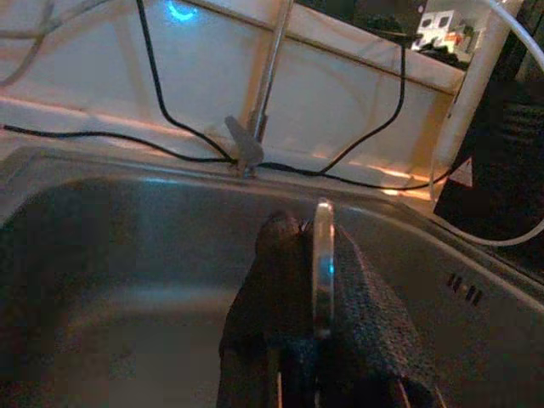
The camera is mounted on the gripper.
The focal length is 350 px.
| foreground pick, the thin metal utensil located at column 322, row 258 vs the point at column 6, row 234 | thin metal utensil located at column 322, row 258 |
| foreground pick, the point at column 442, row 257 vs the point at column 74, row 201 | point at column 74, row 201 |
| foreground pick, the point at column 326, row 139 vs the point at column 220, row 185 | point at column 220, row 185 |
| the point at column 89, row 355 camera depth (inches) | 13.8 |
| the point at column 53, row 51 observed depth (inches) | 15.0 |
| Distance (the thin metal utensil located at column 322, row 258, the point at column 442, row 257) (inches) | 16.8 |
| Euclidean distance the point at column 326, row 139 to the point at column 6, row 234 (inches) | 17.5 |
